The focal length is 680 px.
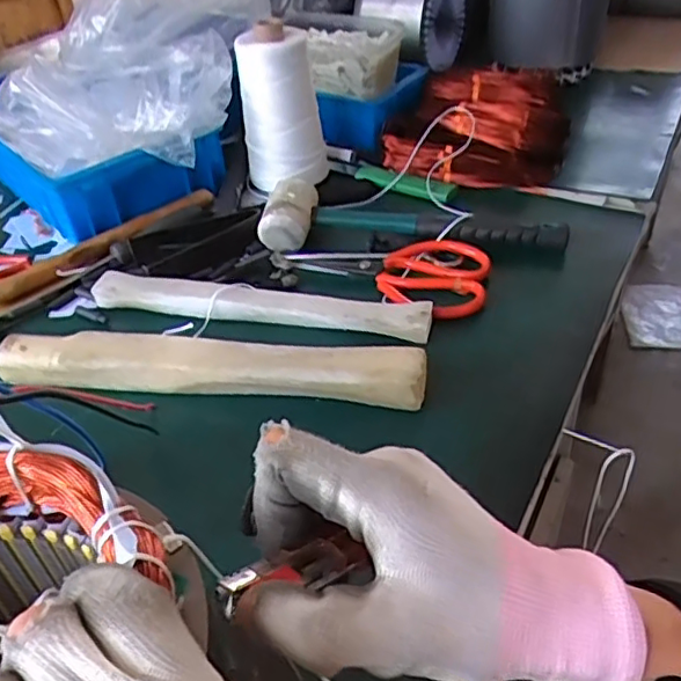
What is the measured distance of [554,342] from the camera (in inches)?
21.29

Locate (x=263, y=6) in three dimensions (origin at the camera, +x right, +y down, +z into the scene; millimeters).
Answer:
(-91, -394, 797)

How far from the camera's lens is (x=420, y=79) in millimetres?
819

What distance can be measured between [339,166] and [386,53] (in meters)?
0.13

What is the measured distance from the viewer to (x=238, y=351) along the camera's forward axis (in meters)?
0.50

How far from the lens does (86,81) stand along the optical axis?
2.429 feet

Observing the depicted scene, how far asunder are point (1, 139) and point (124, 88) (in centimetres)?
14.3

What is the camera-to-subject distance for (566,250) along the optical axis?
0.61m

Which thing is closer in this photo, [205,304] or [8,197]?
[205,304]

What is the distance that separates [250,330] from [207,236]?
0.13 m

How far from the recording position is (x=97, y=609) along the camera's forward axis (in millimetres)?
177

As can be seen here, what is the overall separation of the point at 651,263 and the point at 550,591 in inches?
68.19

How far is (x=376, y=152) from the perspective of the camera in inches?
29.17

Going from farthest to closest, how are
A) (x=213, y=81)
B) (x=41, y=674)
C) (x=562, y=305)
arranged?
1. (x=213, y=81)
2. (x=562, y=305)
3. (x=41, y=674)

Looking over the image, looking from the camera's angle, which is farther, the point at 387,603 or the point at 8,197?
the point at 8,197

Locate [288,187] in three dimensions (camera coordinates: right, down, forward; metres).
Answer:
(-0.049, -0.145, 0.640)

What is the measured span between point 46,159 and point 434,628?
0.60m

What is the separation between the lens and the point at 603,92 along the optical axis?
0.88 m

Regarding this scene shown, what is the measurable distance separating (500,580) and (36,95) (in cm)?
61.4

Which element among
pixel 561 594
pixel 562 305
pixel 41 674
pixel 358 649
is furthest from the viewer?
pixel 562 305

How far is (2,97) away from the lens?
0.65 m

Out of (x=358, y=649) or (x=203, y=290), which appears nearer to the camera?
(x=358, y=649)

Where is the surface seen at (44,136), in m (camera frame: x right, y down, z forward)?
(-0.281, -0.194, 0.642)
